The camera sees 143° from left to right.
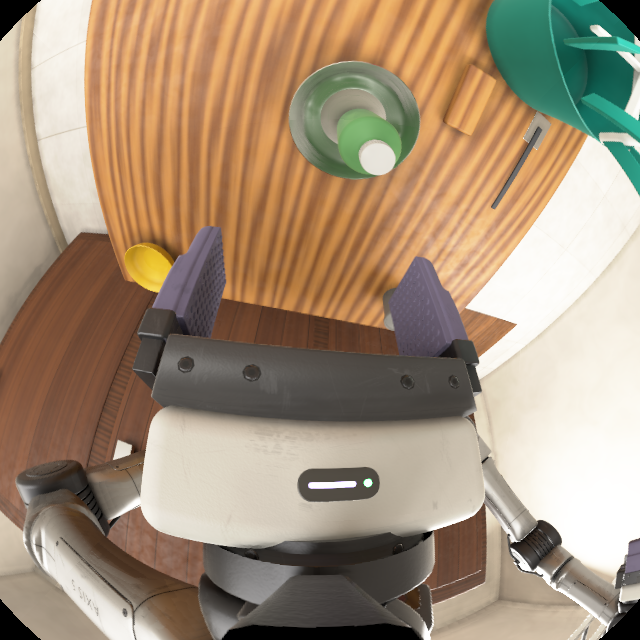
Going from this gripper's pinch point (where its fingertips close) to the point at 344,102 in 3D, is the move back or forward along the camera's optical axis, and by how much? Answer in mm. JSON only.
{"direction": "forward", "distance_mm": 205}

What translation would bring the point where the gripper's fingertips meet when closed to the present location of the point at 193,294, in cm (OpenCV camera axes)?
(-4.3, 1.8, -4.6)

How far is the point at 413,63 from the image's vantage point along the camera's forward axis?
0.26 m

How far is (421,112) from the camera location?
335mm

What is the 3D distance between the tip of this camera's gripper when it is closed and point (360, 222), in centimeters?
46.8

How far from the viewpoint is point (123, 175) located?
42.1 centimetres

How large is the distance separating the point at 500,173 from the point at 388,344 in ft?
3.29

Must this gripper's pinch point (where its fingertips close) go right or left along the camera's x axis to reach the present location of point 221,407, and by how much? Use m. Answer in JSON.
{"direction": "left", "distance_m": 0.021}

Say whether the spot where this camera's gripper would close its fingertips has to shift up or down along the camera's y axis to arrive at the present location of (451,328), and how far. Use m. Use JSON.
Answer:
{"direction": "down", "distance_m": 0.030}

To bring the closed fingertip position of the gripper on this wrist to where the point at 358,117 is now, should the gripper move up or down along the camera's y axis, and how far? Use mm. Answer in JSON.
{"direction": "up", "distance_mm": 233}

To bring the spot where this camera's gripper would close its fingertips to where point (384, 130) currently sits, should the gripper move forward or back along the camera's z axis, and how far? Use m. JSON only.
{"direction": "forward", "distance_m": 0.119}

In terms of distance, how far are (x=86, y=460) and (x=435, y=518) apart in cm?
118.4

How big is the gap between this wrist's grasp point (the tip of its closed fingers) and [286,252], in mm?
520

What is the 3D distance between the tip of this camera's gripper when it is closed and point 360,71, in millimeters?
409

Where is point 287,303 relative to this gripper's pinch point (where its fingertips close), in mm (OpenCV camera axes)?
(-97, -23, 644)

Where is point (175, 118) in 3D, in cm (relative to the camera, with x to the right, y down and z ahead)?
(-28.9, -40.3, 34.1)

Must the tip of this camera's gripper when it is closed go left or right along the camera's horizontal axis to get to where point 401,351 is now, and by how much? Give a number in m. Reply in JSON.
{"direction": "right", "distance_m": 0.044}

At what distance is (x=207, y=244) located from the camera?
3.82 inches

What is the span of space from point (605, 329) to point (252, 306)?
2804 millimetres

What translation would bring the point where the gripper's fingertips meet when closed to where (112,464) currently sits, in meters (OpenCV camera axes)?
(-0.255, 0.206, 0.078)
